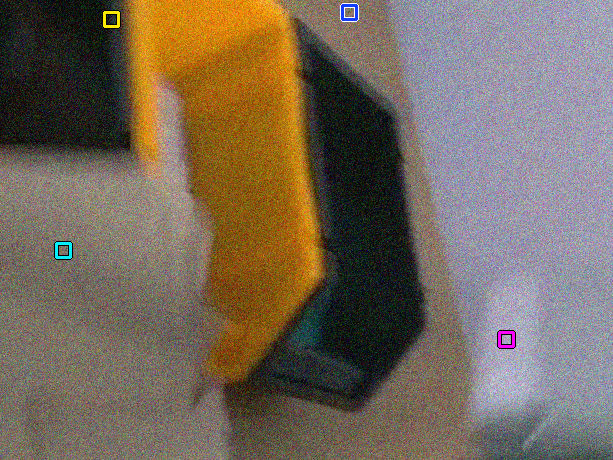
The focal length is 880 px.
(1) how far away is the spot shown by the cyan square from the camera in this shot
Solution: Around 135 mm.
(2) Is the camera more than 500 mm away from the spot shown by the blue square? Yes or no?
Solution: Yes.
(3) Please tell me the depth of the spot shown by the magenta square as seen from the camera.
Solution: Around 131 mm.
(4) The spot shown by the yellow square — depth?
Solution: Around 320 mm.
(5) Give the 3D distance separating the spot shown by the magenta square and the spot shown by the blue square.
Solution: Around 659 mm.
